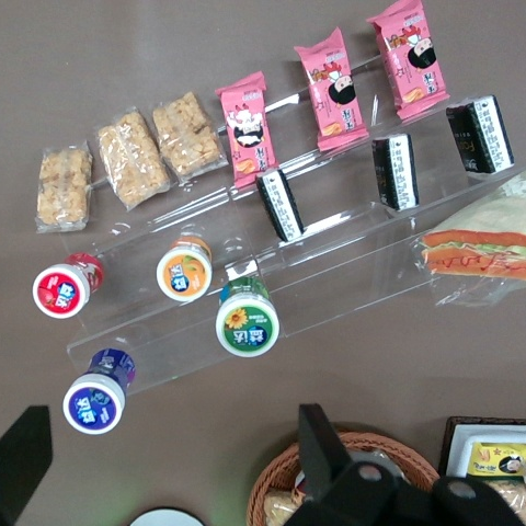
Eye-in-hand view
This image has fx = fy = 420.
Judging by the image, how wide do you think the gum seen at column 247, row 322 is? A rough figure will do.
52mm
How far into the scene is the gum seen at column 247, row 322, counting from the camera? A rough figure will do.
366mm
